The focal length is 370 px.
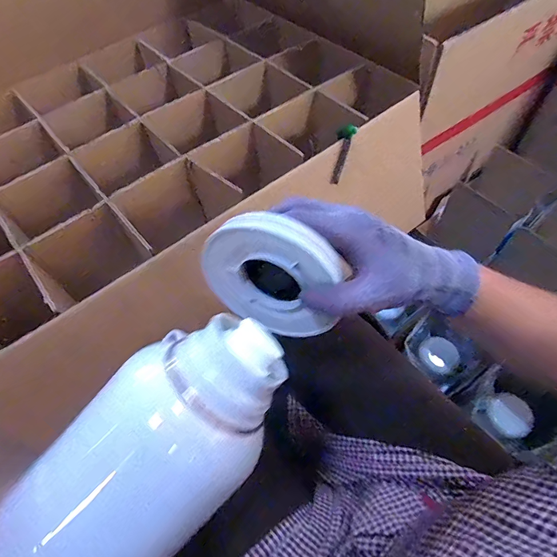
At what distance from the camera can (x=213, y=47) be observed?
66.0 cm

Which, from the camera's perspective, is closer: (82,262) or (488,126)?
(82,262)

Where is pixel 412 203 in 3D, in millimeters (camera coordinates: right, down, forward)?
(231, -129, 643)

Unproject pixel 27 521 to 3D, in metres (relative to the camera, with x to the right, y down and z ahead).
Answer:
(-0.162, 0.157, 0.241)

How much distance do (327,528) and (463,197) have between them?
68.0cm

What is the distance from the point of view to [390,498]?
1.357ft

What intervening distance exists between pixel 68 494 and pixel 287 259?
0.222 m

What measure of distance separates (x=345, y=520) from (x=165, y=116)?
0.582 m

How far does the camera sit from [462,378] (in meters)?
0.674

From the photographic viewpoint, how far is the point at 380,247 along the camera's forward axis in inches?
11.17

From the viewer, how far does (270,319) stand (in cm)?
35.2

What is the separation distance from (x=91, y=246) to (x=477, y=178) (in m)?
0.753

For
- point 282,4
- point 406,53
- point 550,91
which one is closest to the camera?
point 406,53

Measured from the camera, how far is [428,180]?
2.514ft

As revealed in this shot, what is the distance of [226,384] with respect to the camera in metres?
0.246

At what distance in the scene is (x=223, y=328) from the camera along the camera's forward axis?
0.269m

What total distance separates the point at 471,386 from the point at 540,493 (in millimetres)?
452

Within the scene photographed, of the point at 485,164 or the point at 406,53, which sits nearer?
the point at 406,53

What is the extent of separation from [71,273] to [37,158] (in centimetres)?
21.7

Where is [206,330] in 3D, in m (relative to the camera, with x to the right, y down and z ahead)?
(-0.052, 0.037, 0.267)

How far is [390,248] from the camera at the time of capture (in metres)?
0.288

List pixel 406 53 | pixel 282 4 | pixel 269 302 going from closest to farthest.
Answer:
pixel 269 302, pixel 406 53, pixel 282 4

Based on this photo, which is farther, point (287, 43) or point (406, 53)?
point (287, 43)
